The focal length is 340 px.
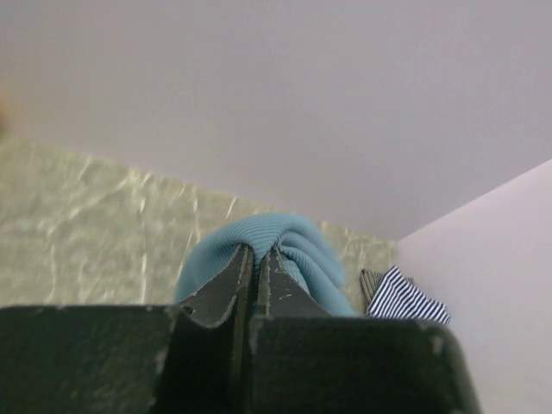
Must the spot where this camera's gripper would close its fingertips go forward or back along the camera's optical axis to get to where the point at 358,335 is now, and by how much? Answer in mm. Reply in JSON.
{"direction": "back", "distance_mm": 117}

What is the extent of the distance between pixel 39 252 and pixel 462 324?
0.82 meters

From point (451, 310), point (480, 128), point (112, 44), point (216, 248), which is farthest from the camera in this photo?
point (451, 310)

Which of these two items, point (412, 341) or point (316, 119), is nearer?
point (412, 341)

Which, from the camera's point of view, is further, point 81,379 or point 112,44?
point 112,44

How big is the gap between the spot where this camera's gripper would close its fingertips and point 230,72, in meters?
0.40

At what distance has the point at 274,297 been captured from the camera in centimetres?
8.6

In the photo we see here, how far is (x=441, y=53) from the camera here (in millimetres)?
469

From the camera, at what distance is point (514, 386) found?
62.9 centimetres

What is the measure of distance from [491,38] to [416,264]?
0.58 metres

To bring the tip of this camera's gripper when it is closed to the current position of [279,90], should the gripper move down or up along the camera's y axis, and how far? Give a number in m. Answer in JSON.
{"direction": "up", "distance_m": 0.197}

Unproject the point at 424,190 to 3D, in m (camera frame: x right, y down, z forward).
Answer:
(0.333, -0.042, 0.747)

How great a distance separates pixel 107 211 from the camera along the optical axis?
560 millimetres

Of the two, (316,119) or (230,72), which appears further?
(316,119)

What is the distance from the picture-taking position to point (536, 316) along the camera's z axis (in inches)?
24.66

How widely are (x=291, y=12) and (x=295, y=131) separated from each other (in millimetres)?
201

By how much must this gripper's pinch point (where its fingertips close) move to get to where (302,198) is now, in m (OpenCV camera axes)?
(0.067, -0.041, 0.601)

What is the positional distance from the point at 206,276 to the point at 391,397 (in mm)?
130

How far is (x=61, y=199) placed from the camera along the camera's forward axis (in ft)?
1.74

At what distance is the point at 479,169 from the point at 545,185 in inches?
5.01

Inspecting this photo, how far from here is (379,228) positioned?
2.913 ft

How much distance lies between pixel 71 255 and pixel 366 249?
65.6cm

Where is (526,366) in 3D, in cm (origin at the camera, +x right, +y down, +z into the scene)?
(46.8, 29.3, 62.1)

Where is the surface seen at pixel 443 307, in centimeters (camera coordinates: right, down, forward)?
(39.7, 23.1, 78.8)

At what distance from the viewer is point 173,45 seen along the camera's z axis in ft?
1.45

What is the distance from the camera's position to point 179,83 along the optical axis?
0.49 meters

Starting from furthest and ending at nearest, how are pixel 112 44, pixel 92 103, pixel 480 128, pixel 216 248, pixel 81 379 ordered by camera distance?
1. pixel 480 128
2. pixel 92 103
3. pixel 112 44
4. pixel 216 248
5. pixel 81 379
